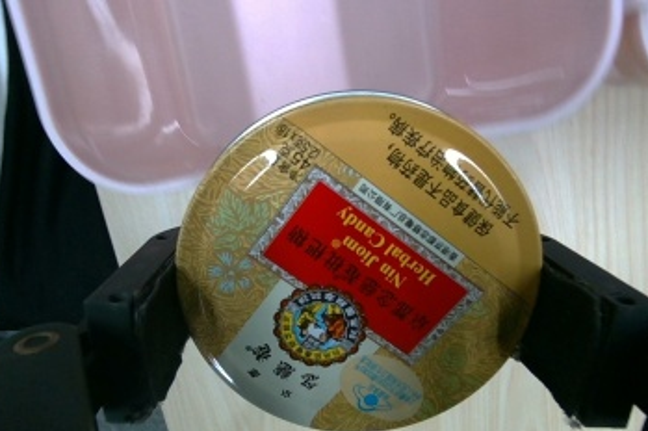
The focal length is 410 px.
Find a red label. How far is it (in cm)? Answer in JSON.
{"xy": [333, 248], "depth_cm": 6.7}
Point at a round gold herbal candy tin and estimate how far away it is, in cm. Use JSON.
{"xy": [361, 259], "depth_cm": 6.7}
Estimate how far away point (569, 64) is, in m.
0.116
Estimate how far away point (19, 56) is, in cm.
26.9
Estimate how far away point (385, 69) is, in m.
0.229
